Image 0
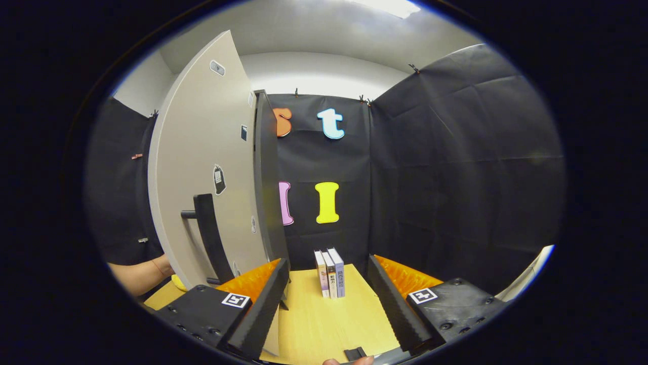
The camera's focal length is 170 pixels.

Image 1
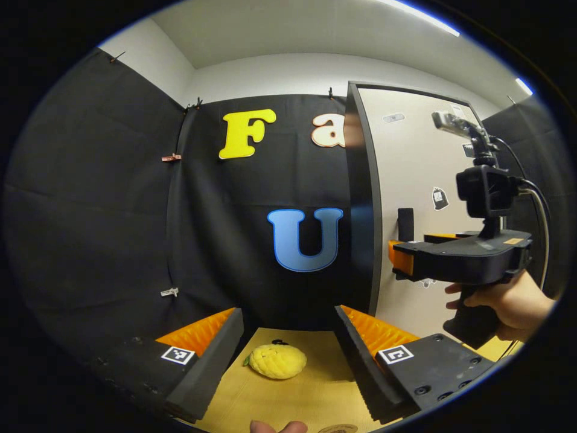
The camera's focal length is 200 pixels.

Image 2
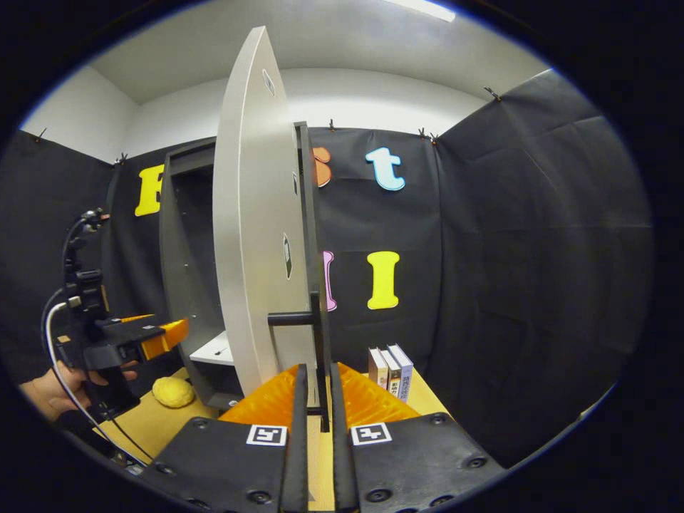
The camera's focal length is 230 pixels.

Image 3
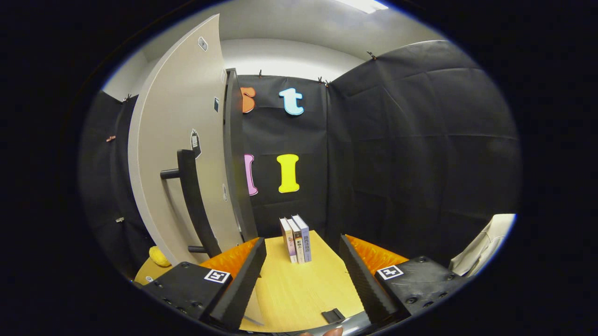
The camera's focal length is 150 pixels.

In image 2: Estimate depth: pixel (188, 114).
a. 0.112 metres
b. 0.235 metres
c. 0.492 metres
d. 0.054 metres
c.
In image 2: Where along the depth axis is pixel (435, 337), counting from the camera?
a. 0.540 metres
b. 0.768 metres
a.
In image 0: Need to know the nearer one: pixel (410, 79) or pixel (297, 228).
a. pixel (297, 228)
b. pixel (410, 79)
b.
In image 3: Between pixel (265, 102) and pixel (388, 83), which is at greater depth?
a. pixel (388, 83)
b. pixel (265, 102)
b.
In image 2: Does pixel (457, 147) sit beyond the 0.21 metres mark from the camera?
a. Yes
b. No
a.
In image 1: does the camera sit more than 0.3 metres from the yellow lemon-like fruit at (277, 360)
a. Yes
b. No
a.
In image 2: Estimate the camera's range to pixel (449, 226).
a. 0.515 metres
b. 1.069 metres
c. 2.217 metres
a.
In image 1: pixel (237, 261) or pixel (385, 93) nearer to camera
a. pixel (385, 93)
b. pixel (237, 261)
a.
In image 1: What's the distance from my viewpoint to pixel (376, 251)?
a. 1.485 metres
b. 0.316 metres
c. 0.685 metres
b.
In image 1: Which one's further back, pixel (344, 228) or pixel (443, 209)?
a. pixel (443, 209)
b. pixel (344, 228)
b.
